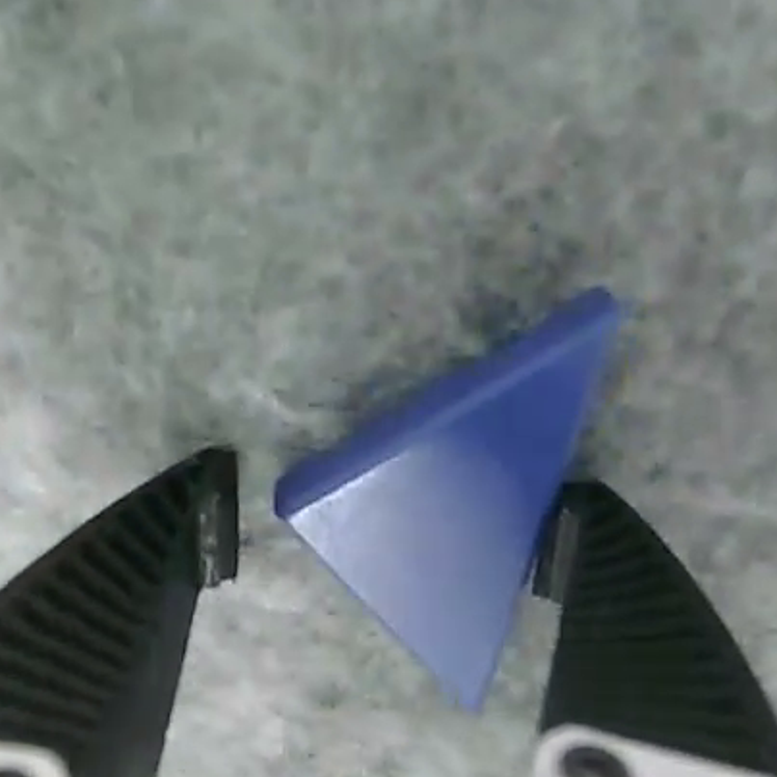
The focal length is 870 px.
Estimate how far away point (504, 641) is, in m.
0.118
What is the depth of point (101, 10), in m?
0.093
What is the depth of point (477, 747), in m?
0.137
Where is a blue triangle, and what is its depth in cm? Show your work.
Position in the image: (425, 509)
Opposite edges: (367, 604), (598, 381)
Size in pixels = sqrt((598 - 367)**2 + (604 - 381)**2) = 321 px
Real size ~ 4.2 cm
Depth = focal length * real size / size in pixels = 870 * 4.2 / 321 = 11.4 cm
